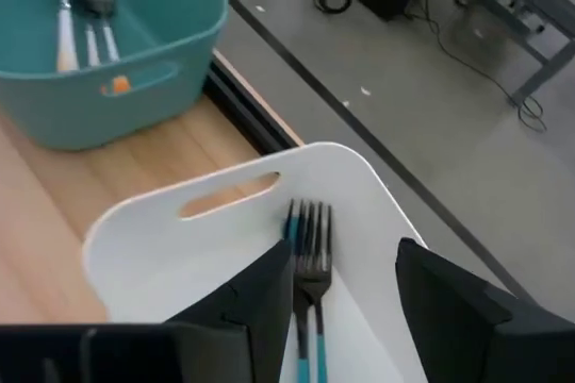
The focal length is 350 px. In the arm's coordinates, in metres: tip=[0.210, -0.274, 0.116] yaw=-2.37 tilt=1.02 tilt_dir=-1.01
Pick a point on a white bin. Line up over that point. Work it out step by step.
White bin: pixel (191, 230)
Where the gripper would land: (268, 338)
Error right in the picture ≈ -0.054 m
Error up in the picture ≈ 0.041 m
Picture right, in the arm's axes = (cos(yaw), sin(yaw)) = (cos(-2.37), sin(-2.37)) = (-0.717, -0.697)
Picture up, in the arm's axes = (-sin(yaw), cos(yaw)) = (0.697, -0.717)
Move = error right * picture right + error up * picture up = -0.054 * (-0.717, -0.697) + 0.041 * (0.697, -0.717) = (0.067, 0.008) m
Target = tip + move = (0.210, -0.274) + (0.067, 0.008) = (0.277, -0.266) m
Length of the move = sqrt(0.067^2 + 0.008^2) = 0.067 m
Lined up to begin with (within 0.02 m)? 0.067 >= 0.02, so no
